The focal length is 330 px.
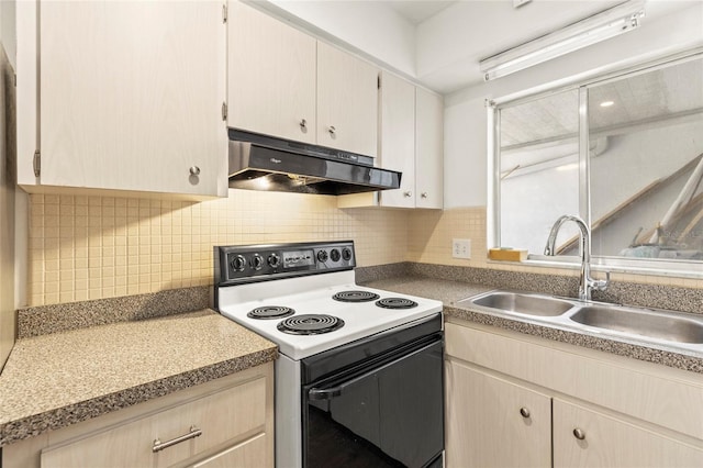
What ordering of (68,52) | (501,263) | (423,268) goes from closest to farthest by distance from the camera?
(68,52), (501,263), (423,268)

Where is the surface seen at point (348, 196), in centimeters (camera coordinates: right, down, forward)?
(-2, -22, 191)

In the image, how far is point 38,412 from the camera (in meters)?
0.64

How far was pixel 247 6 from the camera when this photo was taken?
1.28m

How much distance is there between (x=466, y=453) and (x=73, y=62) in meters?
2.03

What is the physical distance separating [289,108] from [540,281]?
1.58m

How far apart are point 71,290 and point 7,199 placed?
0.39 meters

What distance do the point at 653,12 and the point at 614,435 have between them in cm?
171

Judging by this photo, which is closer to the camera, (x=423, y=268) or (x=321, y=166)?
(x=321, y=166)

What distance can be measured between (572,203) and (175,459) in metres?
2.09

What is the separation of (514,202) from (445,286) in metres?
0.69

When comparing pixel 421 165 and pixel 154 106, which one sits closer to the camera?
pixel 154 106

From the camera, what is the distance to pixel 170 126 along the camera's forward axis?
1.08m

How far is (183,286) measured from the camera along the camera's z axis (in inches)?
55.7

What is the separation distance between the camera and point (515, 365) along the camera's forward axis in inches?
51.6

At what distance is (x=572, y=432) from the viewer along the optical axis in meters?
1.17

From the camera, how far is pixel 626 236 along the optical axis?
1653 millimetres

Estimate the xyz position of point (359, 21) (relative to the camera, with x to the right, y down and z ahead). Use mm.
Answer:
(43, -1100, 1699)

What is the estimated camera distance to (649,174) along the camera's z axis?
159 cm

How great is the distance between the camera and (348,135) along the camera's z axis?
1.61 m

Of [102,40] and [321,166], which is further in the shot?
[321,166]

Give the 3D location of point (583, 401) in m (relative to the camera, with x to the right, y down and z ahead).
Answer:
(0.82, 0.59, 1.16)

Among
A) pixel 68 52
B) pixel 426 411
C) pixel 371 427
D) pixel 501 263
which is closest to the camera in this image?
pixel 68 52
